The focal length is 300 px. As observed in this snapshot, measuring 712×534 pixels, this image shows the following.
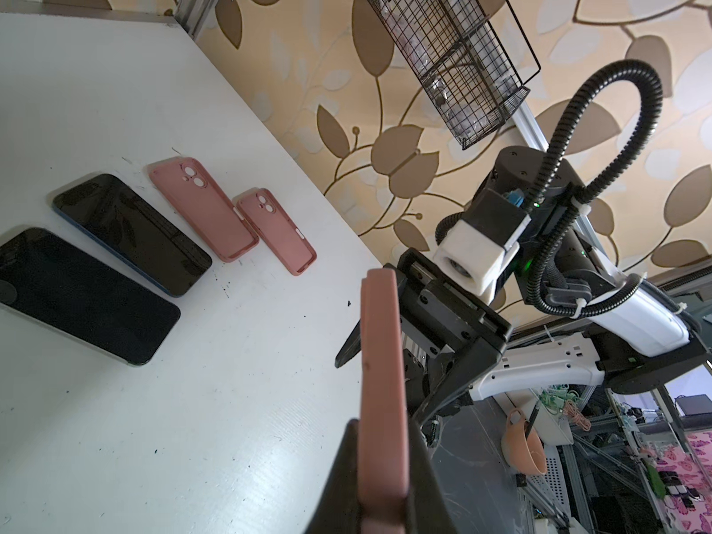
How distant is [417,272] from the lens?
0.774 feet

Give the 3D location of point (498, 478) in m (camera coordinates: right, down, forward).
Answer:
(0.344, 0.476, 0.685)

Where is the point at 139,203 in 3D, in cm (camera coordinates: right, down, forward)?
(-25.8, -7.2, 38.6)

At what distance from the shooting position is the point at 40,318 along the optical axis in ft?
0.939

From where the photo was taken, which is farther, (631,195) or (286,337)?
(631,195)

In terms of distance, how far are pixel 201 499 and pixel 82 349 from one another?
0.176 metres

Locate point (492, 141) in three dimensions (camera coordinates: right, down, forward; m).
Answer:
(0.280, -0.238, 0.582)

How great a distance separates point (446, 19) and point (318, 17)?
0.248 m

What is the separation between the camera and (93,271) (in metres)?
0.327

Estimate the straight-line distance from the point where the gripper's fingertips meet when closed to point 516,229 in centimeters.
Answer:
12.1

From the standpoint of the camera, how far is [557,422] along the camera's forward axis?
81.6 cm

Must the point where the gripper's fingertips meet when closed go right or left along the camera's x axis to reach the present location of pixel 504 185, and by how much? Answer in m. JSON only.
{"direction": "right", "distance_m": 0.109}

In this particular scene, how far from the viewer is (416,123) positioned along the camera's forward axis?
0.613 metres

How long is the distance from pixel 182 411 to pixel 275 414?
10.9 cm

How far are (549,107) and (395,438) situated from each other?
646 millimetres

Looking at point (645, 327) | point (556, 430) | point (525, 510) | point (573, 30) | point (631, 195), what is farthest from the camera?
point (556, 430)

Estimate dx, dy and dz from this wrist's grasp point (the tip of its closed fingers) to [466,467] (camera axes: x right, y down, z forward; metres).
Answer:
(0.231, 0.351, 0.525)

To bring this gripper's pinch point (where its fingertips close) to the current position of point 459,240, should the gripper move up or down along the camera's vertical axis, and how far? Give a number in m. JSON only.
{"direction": "up", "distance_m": 0.065}

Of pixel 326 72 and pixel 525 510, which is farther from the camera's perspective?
pixel 525 510

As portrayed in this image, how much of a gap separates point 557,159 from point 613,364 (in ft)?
1.211

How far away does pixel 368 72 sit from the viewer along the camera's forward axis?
59.3cm

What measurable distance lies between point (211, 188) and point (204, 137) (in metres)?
0.102

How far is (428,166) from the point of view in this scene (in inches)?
25.48

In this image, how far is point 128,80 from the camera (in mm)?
462

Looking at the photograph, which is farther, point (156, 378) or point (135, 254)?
point (135, 254)

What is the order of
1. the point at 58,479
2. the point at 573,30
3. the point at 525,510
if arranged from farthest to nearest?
the point at 525,510 > the point at 573,30 > the point at 58,479

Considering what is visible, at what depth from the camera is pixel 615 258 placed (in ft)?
2.000
